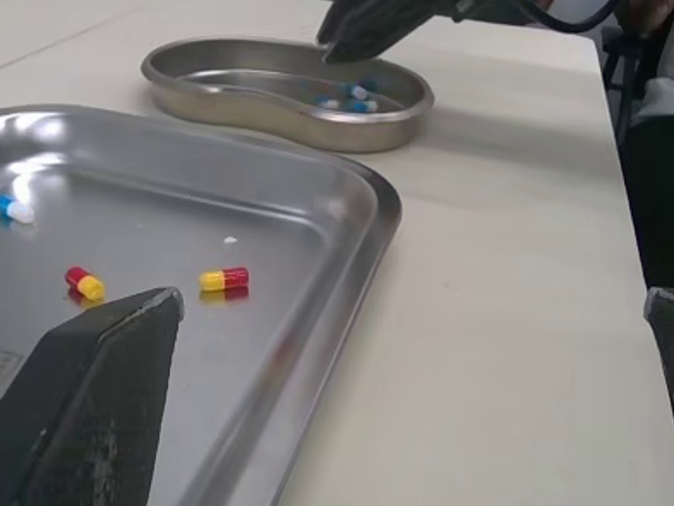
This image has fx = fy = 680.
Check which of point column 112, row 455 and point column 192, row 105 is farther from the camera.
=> The farther one is point column 192, row 105.
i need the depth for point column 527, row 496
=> Estimated at 190 millimetres.
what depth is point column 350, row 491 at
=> It's 187 millimetres away.
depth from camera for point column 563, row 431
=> Approximately 211 millimetres.
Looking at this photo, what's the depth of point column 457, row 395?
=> Somewhere near 222 millimetres.
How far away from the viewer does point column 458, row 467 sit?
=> The depth is 197 millimetres.
